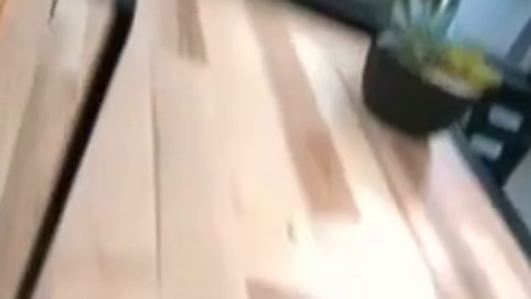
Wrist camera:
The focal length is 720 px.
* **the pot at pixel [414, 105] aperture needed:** 0.048m
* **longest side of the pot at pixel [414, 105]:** 0.085m
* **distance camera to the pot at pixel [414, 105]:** 0.570m
